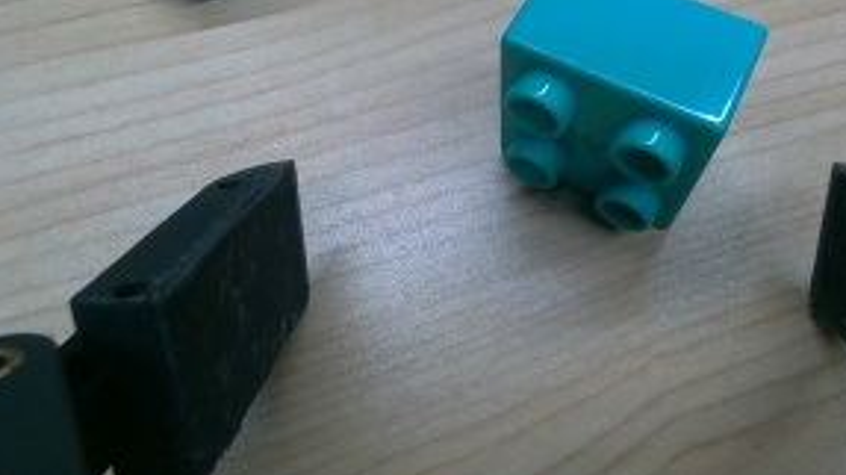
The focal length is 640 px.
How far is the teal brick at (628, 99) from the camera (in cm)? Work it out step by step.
Actual size ≈ 3.1 cm
Endpoints: (503, 46), (720, 139)
Size in pixels = sqrt((720 - 503)^2 + (139 - 46)^2) = 236 px
Distance from the camera = focal length * actual size / size in pixels = 640 * 3.1 / 236 = 8.4 cm
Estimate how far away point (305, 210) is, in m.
0.11
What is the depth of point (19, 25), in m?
0.13
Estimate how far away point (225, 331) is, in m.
0.07
